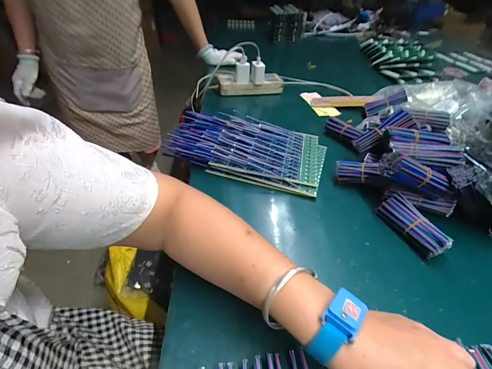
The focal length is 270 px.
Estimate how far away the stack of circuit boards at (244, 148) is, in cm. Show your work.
Edge pixels: (168, 134), (322, 172)
Actual size ~ 31.6 cm
Size in pixels = sqrt((322 - 168)**2 + (172 - 134)**2) = 159 px
Depth = focal length * actual size / size in pixels = 270 * 31.6 / 159 = 53.7 cm
